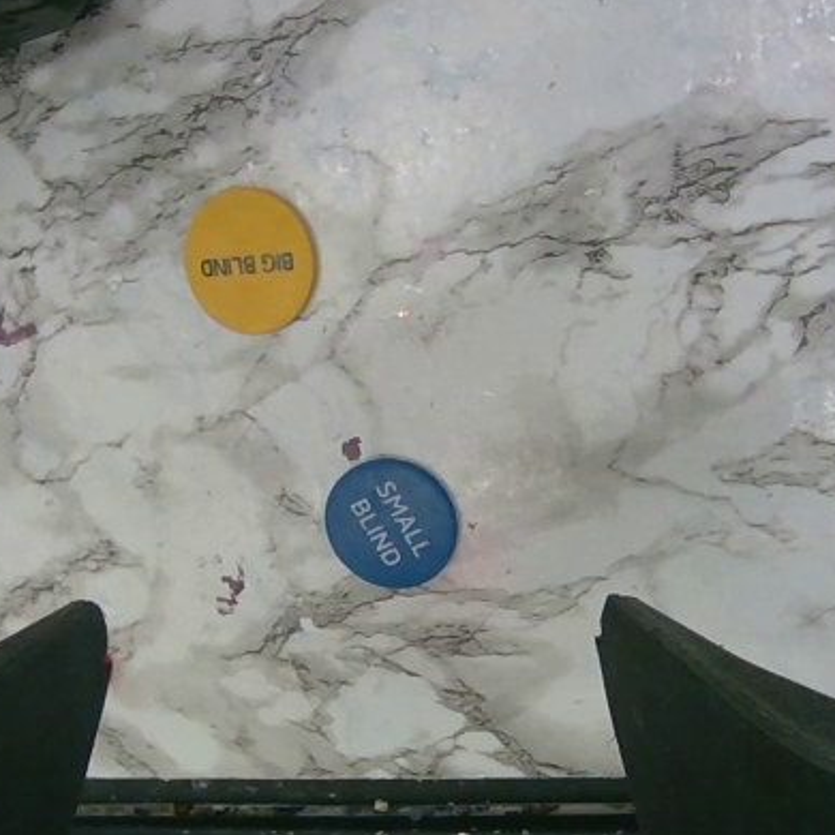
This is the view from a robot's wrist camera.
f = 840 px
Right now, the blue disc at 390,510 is 15.2 cm from the gripper tips.
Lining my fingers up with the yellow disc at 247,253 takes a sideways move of 4.0 cm left.
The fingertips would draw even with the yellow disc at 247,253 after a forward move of 16.7 cm.
